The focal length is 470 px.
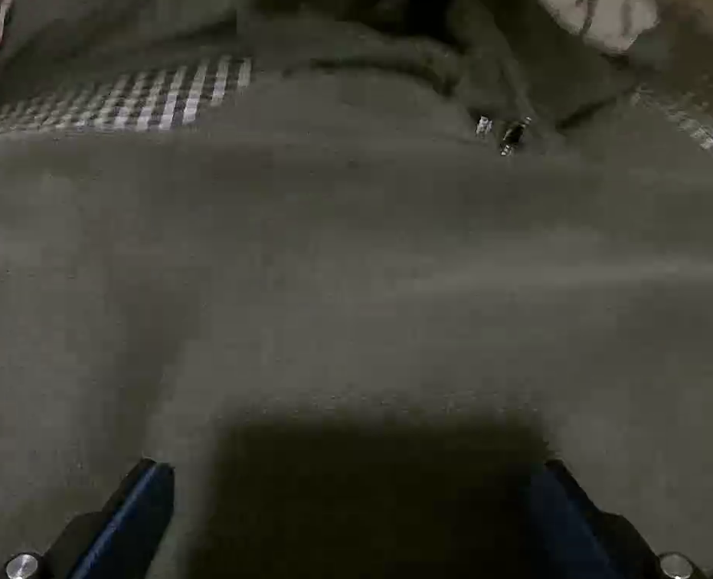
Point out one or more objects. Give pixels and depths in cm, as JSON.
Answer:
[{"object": "olive-grey zip hoodie", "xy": [397, 266], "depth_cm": 14.8}]

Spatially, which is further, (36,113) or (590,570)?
(36,113)

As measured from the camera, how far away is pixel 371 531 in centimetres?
10.2

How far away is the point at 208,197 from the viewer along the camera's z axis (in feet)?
0.526

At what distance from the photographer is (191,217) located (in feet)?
0.512

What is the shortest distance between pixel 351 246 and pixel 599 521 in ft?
0.355

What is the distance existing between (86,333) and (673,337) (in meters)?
0.197

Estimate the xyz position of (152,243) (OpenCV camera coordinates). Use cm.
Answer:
(-7.0, -1.7, 15.1)

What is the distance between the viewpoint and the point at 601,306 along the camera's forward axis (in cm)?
14.4

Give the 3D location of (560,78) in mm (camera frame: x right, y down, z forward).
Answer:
(126, -136, 255)

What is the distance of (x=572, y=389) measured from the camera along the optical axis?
4.97 inches

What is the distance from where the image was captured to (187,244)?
0.494 feet

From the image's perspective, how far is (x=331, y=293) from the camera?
142 millimetres

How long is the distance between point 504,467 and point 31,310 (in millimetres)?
159

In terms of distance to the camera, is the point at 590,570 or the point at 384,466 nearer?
the point at 590,570

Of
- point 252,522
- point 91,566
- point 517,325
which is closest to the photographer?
point 91,566

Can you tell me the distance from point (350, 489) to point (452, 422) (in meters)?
0.033

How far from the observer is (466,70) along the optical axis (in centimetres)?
24.6
